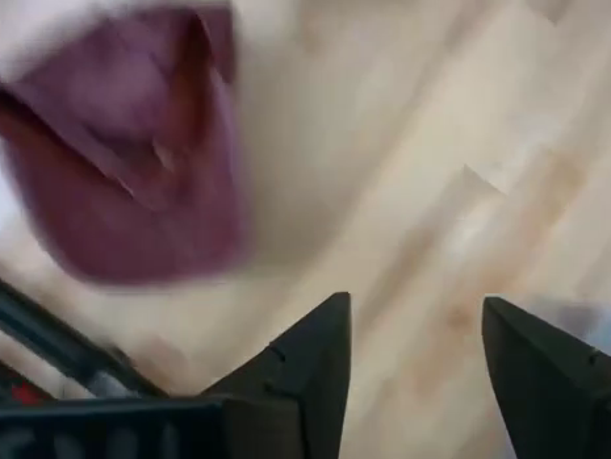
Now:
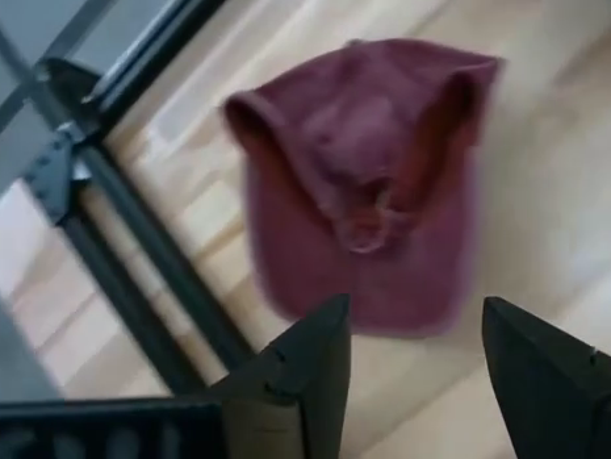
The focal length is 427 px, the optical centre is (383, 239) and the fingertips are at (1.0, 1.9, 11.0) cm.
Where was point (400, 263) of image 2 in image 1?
[192, 208]
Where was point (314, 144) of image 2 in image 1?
[78, 111]
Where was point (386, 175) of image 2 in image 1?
[157, 126]
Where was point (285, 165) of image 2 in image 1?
[55, 139]
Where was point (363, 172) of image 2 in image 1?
[134, 129]
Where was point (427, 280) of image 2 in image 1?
[221, 217]
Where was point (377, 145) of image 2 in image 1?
[139, 98]
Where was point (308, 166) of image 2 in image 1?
[79, 135]
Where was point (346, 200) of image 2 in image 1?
[127, 161]
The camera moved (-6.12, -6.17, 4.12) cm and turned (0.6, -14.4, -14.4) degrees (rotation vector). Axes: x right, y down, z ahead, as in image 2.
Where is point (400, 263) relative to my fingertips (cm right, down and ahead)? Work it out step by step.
Match in image 1: (192, 208)
Lens distortion: small
With the camera's turn undone = (192, 208) rotated by (-0.6, 14.4, 14.4) degrees = (321, 184)
Shift in x = 321 - 400 = -79 px
Pixels from centre = 321 - 383 = -62 px
Depth = (focal length * move right - pixels from centre * move ahead) / shift = (427 * (-6.12) - (-62) * 4.12) / (-79) = (-2613.24 - (-255.44)) / (-79) = -2357.8 / (-79) = 29.8 cm
Right of the camera = (x - centre x) * depth / focal length = (400 - 383) * 29.8 / 427 = 1.2 cm
Down from the camera = (y - centre y) * depth / focal length = (263 - 239) * 29.8 / 427 = 1.7 cm
Offset = (right, down, depth) - fingertips = (1.2, 1.7, 29.8) - (1.0, 1.9, 11.0) = (0.2, -0.2, 18.8) cm
Between the fingers? no
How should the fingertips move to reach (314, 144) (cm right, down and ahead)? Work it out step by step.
Match in image 1: (78, 111)
Lens distortion: small
With the camera's turn undone = (78, 111) rotated by (-0.6, 14.4, 14.4) degrees = (252, 80)
Shift in y = 80 - 144 = -64 px
Pixels from centre = 80 - 239 = -159 px
Depth = (focal length * move down - pixels from centre * move ahead) / shift = (427 * (-6.17) - (-159) * 4.12) / (-64) = (-2634.59 - (-655.08)) / (-64) = -1979.51 / (-64) = 30.9 cm
Right of the camera = (x - centre x) * depth / focal length = (314 - 383) * 30.9 / 427 = -5.0 cm
Down from the camera = (y - centre y) * depth / focal length = (144 - 239) * 30.9 / 427 = -6.9 cm
Offset = (right, down, depth) - fingertips = (-5.0, -6.9, 30.9) - (1.0, 1.9, 11.0) = (-6.0, -8.8, 19.9) cm
Between the fingers? no
